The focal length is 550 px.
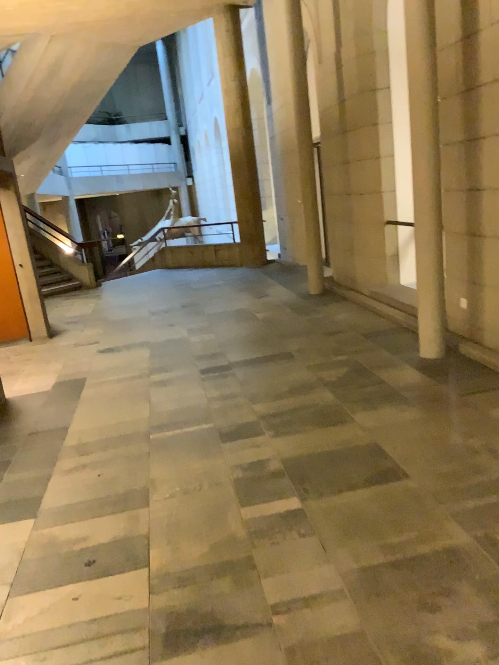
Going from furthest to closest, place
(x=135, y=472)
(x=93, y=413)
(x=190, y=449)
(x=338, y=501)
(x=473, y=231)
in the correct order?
1. (x=473, y=231)
2. (x=93, y=413)
3. (x=190, y=449)
4. (x=135, y=472)
5. (x=338, y=501)

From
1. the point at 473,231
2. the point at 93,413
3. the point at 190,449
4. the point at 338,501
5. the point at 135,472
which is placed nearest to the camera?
the point at 338,501

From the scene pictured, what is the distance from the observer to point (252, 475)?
311 centimetres

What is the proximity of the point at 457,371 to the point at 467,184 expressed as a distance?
1588mm

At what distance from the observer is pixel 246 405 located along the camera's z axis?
414 centimetres

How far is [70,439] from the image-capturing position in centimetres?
391

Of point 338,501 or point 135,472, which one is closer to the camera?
point 338,501

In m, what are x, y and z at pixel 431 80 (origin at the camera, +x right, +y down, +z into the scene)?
(1.36, -1.82, 4.09)

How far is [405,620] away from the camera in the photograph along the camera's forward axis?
6.43 ft

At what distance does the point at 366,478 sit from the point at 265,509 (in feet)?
1.90

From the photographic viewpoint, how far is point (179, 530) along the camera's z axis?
2664mm

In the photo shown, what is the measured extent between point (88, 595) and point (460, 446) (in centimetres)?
209

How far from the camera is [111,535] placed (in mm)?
2688

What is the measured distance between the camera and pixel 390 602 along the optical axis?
205 cm

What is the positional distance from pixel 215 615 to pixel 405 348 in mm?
3403

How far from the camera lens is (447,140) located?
14.8 ft

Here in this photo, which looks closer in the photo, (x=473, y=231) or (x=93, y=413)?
(x=93, y=413)

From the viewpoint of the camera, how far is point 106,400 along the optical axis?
459 cm

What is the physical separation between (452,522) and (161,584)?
1303 mm

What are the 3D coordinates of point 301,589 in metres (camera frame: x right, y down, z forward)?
(0.21, 1.04, 2.18)

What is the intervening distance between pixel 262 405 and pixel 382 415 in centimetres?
90

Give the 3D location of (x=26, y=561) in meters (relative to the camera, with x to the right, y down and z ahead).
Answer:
(-1.04, 1.10, 2.57)
